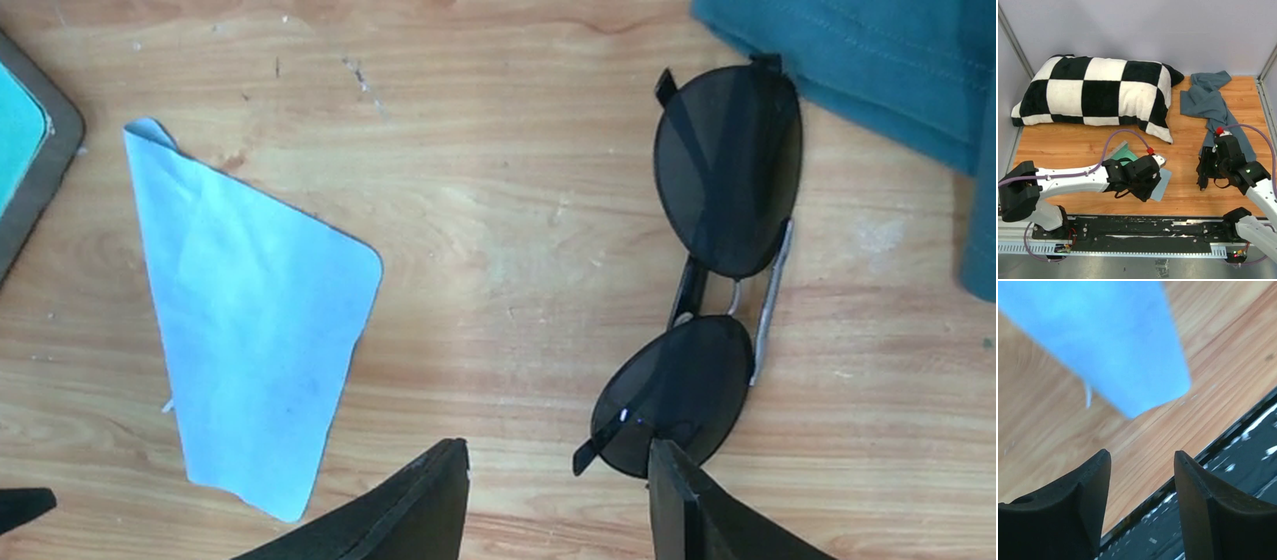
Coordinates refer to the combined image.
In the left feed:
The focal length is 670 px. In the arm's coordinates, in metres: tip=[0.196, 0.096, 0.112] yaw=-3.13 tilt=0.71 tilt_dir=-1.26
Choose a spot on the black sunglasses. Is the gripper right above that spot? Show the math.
Black sunglasses: at (723, 195)
Going straight down, the gripper lands at: (614, 394)
Gap right in the image ~ 0.032 m
Gap up in the image ~ 0.060 m
Image right, in the arm's axes = (cos(yaw), sin(yaw)) = (cos(-3.13), sin(-3.13)) = (-1.000, -0.012)
Image up, in the arm's axes = (-sin(yaw), cos(yaw)) = (0.012, -1.000)
Move = gap right * image right + gap up * image up = 0.032 * (-1.000, -0.012) + 0.060 * (0.012, -1.000) = (-0.031, -0.060) m
Target = tip + move = (0.196, 0.096) + (-0.031, -0.060) = (0.165, 0.036) m
Distance to move = sqrt((-0.031)**2 + (-0.060)**2) = 0.068 m
Lined up (within 0.02 m)? 0.068 >= 0.02, so no
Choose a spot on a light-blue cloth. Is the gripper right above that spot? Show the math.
Light-blue cloth: at (255, 343)
Going straight down, the gripper lands at: (614, 394)
Gap right in the image ~ -0.161 m
Gap up in the image ~ 0.004 m
Image right, in the arm's axes = (cos(yaw), sin(yaw)) = (cos(-3.13), sin(-3.13)) = (-1.000, -0.012)
Image up, in the arm's axes = (-sin(yaw), cos(yaw)) = (0.012, -1.000)
Move = gap right * image right + gap up * image up = -0.161 * (-1.000, -0.012) + 0.004 * (0.012, -1.000) = (0.161, -0.002) m
Target = tip + move = (0.196, 0.096) + (0.161, -0.002) = (0.357, 0.094) m
Distance to move = sqrt(0.161**2 + (-0.002)**2) = 0.161 m
Lined up (within 0.02 m)? 0.161 >= 0.02, so no
